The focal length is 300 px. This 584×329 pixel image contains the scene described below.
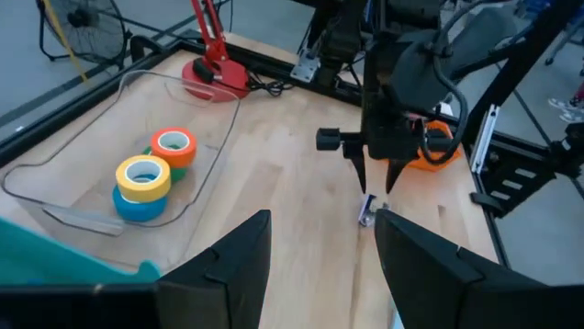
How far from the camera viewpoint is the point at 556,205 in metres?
2.089

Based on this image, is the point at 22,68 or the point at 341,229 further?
the point at 22,68

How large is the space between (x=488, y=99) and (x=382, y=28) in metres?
0.455

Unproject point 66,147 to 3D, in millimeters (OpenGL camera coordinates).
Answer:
(-338, 26, -444)

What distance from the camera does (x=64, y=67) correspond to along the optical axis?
203.8 cm

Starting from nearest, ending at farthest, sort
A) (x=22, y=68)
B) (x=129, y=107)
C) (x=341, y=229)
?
(x=341, y=229)
(x=129, y=107)
(x=22, y=68)

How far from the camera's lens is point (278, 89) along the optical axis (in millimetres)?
687

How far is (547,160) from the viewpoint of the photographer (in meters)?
0.697

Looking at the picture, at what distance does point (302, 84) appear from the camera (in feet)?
2.370

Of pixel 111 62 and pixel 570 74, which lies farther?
pixel 570 74

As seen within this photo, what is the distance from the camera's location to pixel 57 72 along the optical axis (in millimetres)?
1989

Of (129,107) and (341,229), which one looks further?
(129,107)

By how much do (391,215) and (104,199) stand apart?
41.1 cm

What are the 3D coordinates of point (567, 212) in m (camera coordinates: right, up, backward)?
(1.934, -0.339, -2.051)

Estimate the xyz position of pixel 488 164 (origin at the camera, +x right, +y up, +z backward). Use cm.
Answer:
(49.5, -0.1, -73.8)

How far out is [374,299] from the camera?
0.373 metres

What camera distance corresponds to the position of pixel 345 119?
67.1 cm

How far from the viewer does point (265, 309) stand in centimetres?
33.7

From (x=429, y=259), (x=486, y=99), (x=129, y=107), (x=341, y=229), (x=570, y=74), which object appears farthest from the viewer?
(x=570, y=74)

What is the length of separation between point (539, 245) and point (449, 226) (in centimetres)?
179.1

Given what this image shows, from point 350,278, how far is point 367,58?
0.286 meters

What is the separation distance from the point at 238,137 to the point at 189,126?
89 millimetres

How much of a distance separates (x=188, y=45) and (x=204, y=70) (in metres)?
0.184
